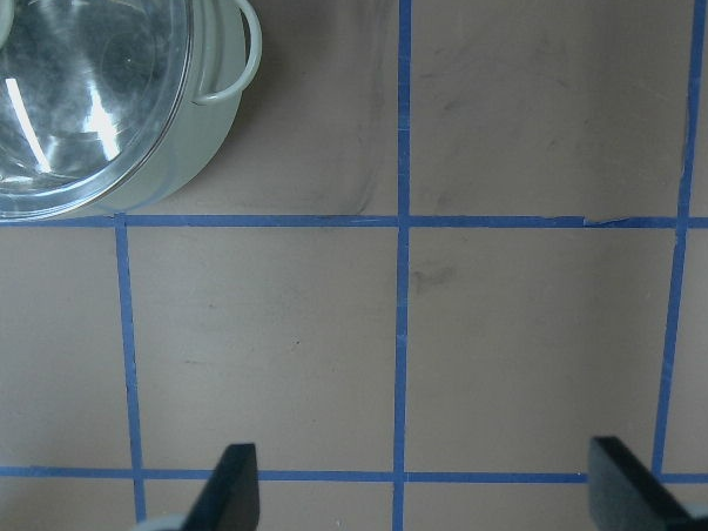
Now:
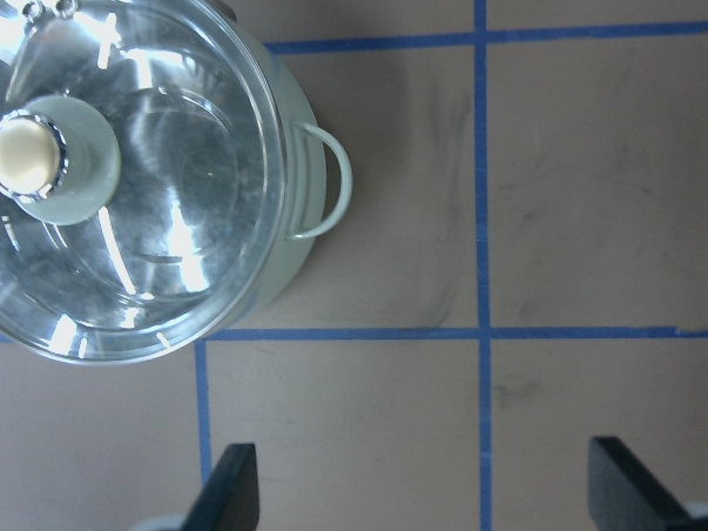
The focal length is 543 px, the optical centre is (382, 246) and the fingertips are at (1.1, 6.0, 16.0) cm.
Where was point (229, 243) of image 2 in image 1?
[144, 116]
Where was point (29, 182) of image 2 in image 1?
out of view
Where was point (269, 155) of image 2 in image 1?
[174, 8]
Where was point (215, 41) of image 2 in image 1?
out of view
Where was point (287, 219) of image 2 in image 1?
[194, 77]
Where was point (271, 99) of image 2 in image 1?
out of view
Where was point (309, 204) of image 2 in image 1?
[221, 72]
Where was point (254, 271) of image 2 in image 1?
[160, 130]
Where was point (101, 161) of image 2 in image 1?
out of view
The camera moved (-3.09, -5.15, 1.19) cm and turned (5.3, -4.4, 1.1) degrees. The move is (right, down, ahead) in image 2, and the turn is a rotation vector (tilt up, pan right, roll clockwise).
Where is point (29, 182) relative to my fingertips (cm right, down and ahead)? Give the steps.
Same point in image 1: out of view, so can't triangulate
Depth by eye ≈ 26.5 cm
Right of the camera = (x − centre x) × depth ÷ focal length = (29 − 382) × 26.5 ÷ 543 = -17.2 cm
Down from the camera = (y − centre y) × depth ÷ focal length = (182 − 246) × 26.5 ÷ 543 = -3.1 cm
Offset = (right, down, depth) − fingertips = (-17.2, -3.1, 26.5) − (1.1, 6.0, 16.0) = (-18.3, -9.1, 10.5) cm
Would the fingertips close on that exact spot? no
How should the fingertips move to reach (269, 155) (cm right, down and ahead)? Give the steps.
Same point in image 1: (174, 8)
Lens distortion: small
Corrected for the turn = (174, 8) rotated by (-5.3, 4.4, -1.1) degrees = (223, 74)
Parallax in y = 74 − 155 = -81 px
Pixels from centre = 74 − 246 = -172 px
Depth = (focal length × move down − pixels from centre × move ahead) ÷ parallax = (543 × (-5.15) − (-172) × 1.19) ÷ (-81) = (-2796.45 − (-204.68)) ÷ (-81) = -2591.77 ÷ (-81) = 32.0 cm
Right of the camera = (x − centre x) × depth ÷ focal length = (269 − 382) × 32.0 ÷ 543 = -6.7 cm
Down from the camera = (y − centre y) × depth ÷ focal length = (155 − 246) × 32.0 ÷ 543 = -5.4 cm
Offset = (right, down, depth) − fingertips = (-6.7, -5.4, 32.0) − (1.1, 6.0, 16.0) = (-7.8, -11.4, 16.0) cm
Would the fingertips close on that exact spot? no
